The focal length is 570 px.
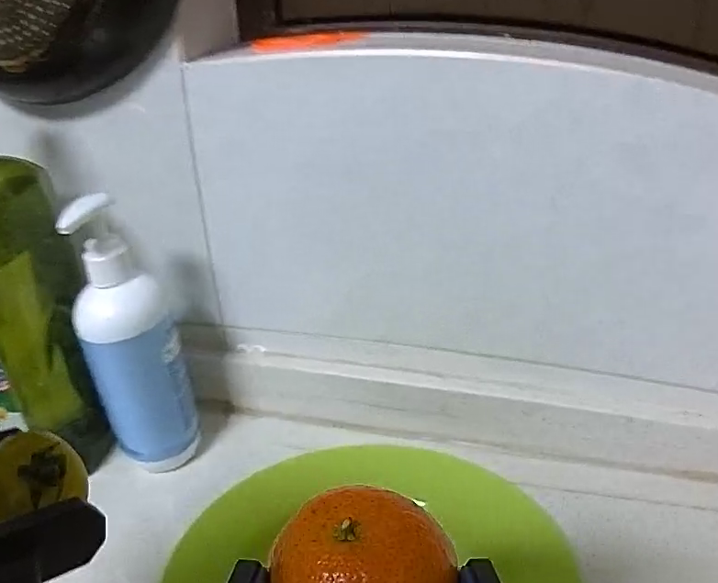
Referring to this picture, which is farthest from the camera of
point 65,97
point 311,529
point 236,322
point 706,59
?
point 236,322

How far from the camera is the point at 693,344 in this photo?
30.6 cm

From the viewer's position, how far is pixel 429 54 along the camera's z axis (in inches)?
10.95

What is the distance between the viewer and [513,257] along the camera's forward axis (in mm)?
318

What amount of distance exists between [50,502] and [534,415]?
0.986 ft

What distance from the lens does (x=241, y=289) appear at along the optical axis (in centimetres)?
37.9

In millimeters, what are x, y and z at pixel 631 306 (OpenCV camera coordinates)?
(160, 2, 309)

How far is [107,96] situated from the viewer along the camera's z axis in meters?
0.331

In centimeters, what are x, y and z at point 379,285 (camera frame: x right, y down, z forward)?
(1.3, -0.4, 35.1)

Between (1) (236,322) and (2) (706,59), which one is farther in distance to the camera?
(1) (236,322)

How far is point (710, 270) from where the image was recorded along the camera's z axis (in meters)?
0.283

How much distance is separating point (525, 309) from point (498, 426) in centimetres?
8.3

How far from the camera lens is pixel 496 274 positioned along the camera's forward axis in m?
0.326

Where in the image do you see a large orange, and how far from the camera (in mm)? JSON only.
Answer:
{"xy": [364, 576], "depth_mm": 96}

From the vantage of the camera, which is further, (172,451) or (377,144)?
(172,451)

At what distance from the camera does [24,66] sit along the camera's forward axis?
291 millimetres

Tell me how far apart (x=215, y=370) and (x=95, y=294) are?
124 millimetres

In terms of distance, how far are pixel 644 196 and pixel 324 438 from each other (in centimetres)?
25.9
